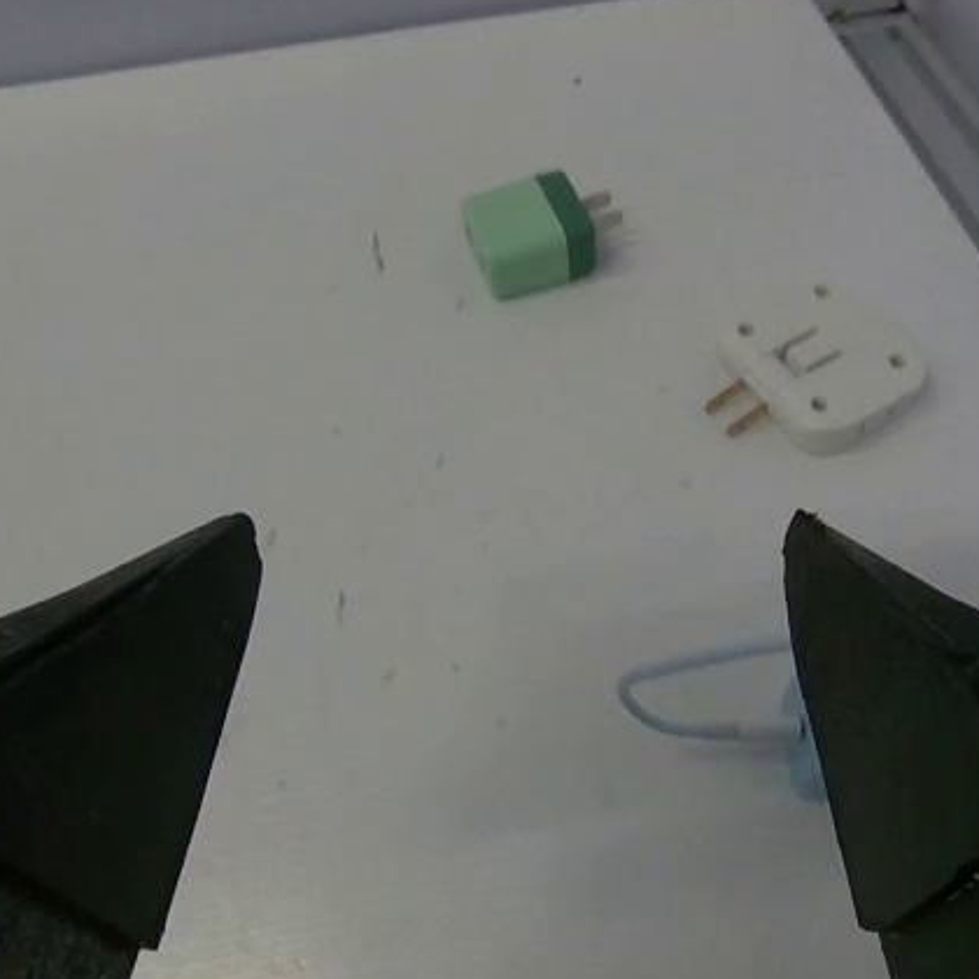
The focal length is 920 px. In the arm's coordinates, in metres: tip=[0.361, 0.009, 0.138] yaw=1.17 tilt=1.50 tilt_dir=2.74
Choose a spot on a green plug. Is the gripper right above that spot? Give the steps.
Green plug: pixel (532, 234)
Spot straight below the gripper: (560, 774)
Offset right in the image ≈ -0.008 m
Offset up in the image ≈ 0.194 m
Image right, in the arm's axes = (cos(yaw), sin(yaw)) = (cos(1.17), sin(1.17)) = (0.390, 0.921)
Image up, in the arm's axes = (-sin(yaw), cos(yaw)) = (-0.921, 0.390)
Move = offset right × image right + offset up × image up = -0.008 × (0.390, 0.921) + 0.194 × (-0.921, 0.390) = (-0.182, 0.068) m
Target = tip + move = (0.361, 0.009) + (-0.182, 0.068) = (0.179, 0.077) m
Distance to move = √((-0.182)² + 0.068²) = 0.194 m
Lined up (within 0.02 m)? 0.194 ≥ 0.02, so no
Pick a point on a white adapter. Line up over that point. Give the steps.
White adapter: pixel (833, 369)
Spot straight below the gripper: (560, 774)
Offset right in the image ≈ 0.097 m
Offset up in the image ≈ 0.132 m
Image right, in the arm's axes = (cos(yaw), sin(yaw)) = (cos(1.17), sin(1.17)) = (0.390, 0.921)
Image up, in the arm's axes = (-sin(yaw), cos(yaw)) = (-0.921, 0.390)
Move = offset right × image right + offset up × image up = 0.097 × (0.390, 0.921) + 0.132 × (-0.921, 0.390) = (-0.084, 0.141) m
Target = tip + move = (0.361, 0.009) + (-0.084, 0.141) = (0.277, 0.150) m
Distance to move = √((-0.084)² + 0.141²) = 0.164 m
Already lined up (within 0.02 m)? 0.164 ≥ 0.02, so no
